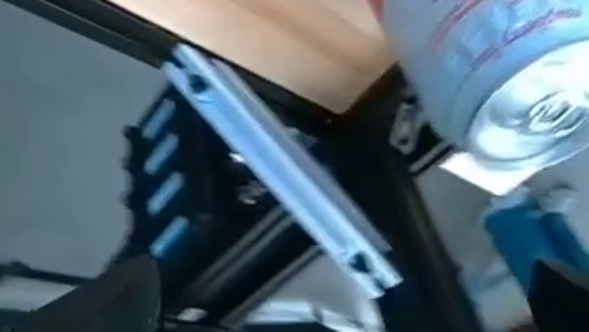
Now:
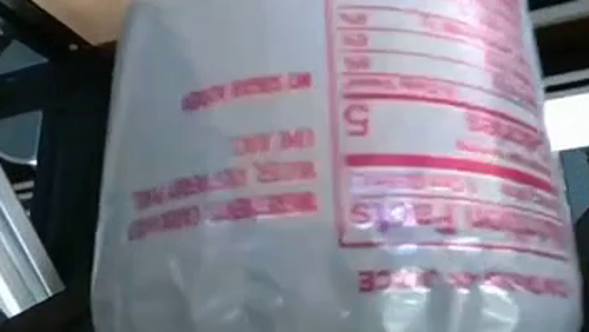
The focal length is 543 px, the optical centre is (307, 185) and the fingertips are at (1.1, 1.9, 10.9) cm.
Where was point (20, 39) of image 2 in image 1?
[297, 124]
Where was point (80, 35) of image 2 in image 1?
[328, 110]
